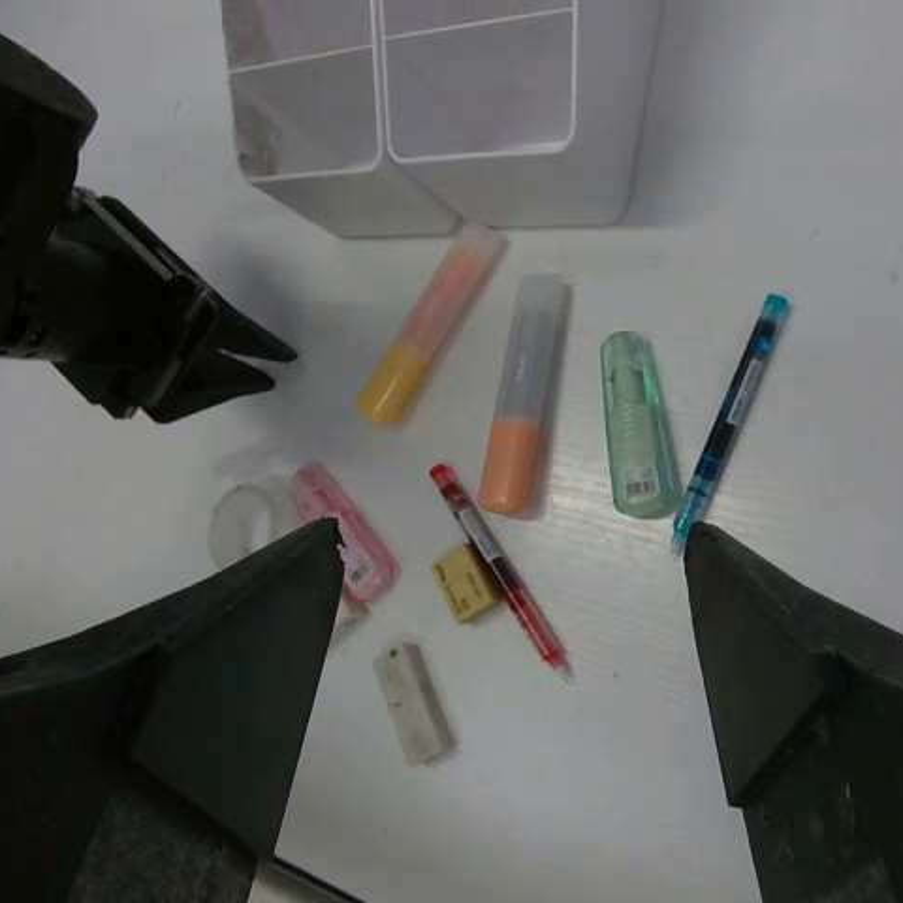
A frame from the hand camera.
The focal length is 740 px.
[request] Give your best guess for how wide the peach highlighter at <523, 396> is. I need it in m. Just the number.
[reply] 0.023
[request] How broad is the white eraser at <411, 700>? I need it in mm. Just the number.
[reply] 24
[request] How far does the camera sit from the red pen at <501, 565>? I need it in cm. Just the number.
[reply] 34.5
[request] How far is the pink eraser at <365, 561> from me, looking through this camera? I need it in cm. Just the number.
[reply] 36.9
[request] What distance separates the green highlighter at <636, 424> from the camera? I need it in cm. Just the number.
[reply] 32.5
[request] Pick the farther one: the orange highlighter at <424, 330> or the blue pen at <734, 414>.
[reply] orange highlighter
